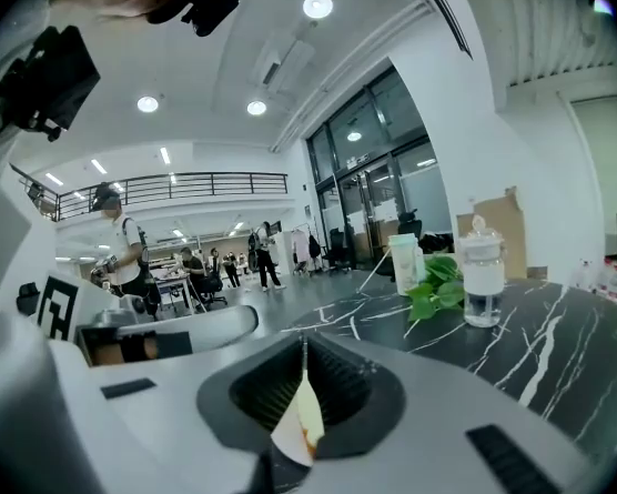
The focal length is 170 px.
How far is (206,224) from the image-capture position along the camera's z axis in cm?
461.9

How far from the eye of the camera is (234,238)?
520.6cm

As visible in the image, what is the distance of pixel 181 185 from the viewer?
376.6cm

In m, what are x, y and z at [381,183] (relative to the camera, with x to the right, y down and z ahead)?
(1.601, -1.391, 3.424)

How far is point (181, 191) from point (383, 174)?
5077 mm

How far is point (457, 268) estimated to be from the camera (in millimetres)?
437

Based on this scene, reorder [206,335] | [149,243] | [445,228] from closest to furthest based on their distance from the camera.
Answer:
[206,335], [445,228], [149,243]

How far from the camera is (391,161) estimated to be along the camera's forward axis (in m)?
3.062

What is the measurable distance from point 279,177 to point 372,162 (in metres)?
2.965

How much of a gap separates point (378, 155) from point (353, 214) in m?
1.517

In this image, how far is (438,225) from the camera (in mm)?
2595

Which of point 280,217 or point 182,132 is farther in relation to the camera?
point 280,217

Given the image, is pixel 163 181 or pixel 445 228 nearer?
pixel 445 228

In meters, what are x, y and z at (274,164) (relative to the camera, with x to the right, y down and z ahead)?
(-1.105, -2.728, 5.177)

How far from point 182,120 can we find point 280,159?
10.594ft

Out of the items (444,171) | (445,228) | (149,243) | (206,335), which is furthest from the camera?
(149,243)

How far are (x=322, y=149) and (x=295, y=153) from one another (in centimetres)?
85.7

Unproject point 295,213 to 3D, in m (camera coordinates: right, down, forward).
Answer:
(-0.397, -1.048, 5.195)

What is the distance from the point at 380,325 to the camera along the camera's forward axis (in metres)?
0.344

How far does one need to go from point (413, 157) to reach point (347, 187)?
68.95 inches

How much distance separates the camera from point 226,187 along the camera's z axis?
4325 mm

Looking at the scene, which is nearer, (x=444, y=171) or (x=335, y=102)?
(x=444, y=171)

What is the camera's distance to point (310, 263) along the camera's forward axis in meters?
4.684
